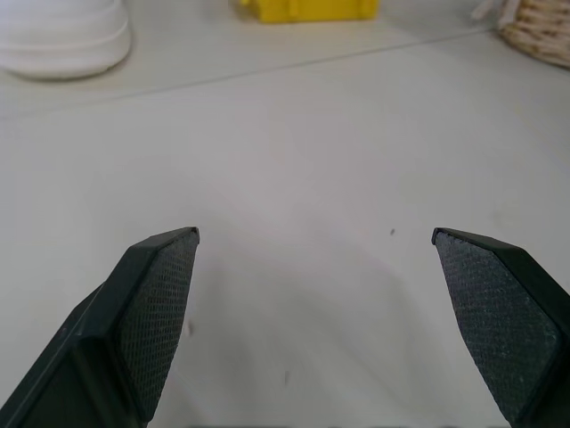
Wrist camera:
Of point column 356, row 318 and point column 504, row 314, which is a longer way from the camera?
point column 356, row 318
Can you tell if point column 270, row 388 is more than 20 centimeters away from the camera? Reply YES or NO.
NO
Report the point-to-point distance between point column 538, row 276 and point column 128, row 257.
approximately 8.2 centimeters
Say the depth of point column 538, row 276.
approximately 6.8 centimeters
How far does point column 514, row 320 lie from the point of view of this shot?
approximately 6.8 centimeters
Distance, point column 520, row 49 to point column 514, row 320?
approximately 40.0 centimeters
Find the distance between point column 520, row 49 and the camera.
approximately 35.8 centimeters
